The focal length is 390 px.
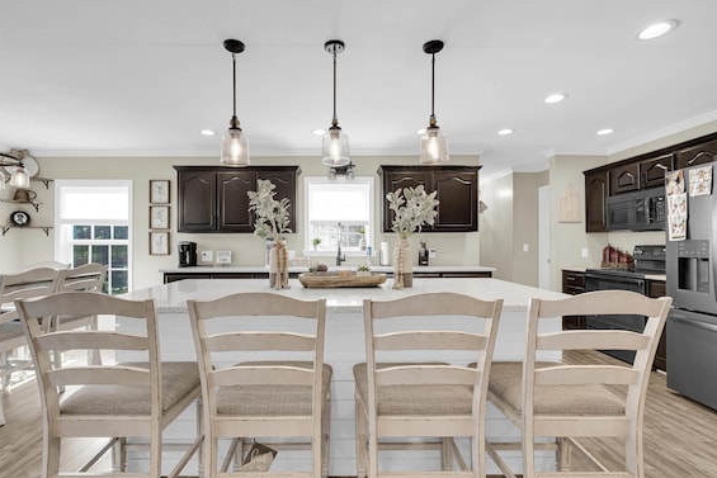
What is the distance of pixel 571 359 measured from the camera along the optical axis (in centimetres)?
423

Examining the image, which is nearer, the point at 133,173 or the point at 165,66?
the point at 165,66

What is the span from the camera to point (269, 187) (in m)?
2.29

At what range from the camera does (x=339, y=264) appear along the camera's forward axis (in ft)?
16.4

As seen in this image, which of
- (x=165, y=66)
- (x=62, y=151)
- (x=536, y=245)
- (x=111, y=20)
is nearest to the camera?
(x=111, y=20)

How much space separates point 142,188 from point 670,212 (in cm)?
570

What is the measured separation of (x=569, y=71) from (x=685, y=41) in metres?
0.65

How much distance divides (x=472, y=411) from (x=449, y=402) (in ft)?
0.28

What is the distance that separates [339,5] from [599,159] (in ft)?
15.7

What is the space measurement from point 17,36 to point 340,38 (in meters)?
1.96

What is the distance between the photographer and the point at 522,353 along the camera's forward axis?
204 centimetres

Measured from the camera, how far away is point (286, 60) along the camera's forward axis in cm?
269

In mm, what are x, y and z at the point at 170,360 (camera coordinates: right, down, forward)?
(-948, 614, 1934)

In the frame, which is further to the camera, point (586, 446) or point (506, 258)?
point (506, 258)

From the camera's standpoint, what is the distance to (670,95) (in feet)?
11.7

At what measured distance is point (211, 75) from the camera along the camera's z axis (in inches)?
115

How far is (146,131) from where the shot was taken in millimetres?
4333

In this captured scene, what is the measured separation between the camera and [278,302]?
1.23 metres

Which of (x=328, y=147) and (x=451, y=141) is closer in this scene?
(x=328, y=147)

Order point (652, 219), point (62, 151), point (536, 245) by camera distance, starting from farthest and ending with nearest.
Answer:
point (536, 245) > point (62, 151) > point (652, 219)

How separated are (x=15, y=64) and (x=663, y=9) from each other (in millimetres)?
4059

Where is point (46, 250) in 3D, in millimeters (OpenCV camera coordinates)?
(-4153, 153, 5063)

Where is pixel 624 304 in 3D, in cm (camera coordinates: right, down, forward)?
(87, 22, 133)
